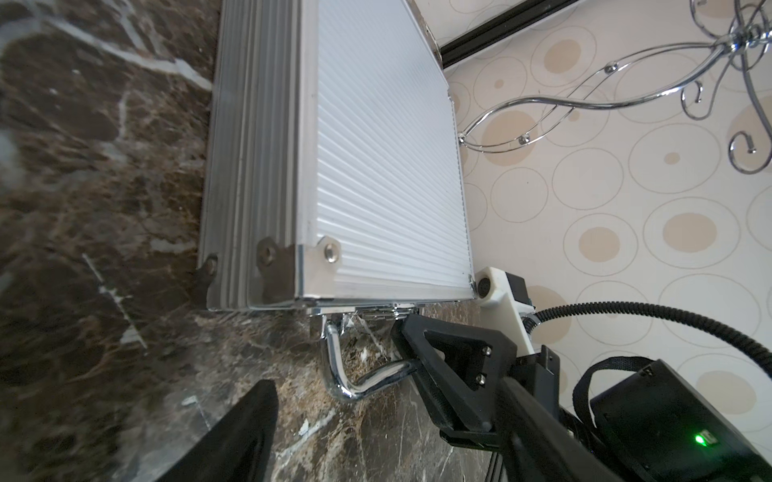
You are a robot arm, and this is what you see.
(1) For the fingertips to meet the ribbed silver case seen at x=333, y=218, what sideways, vertical and forward/back shift is required?
Solution: Left: 18 mm, up: 51 mm, forward: 27 mm.
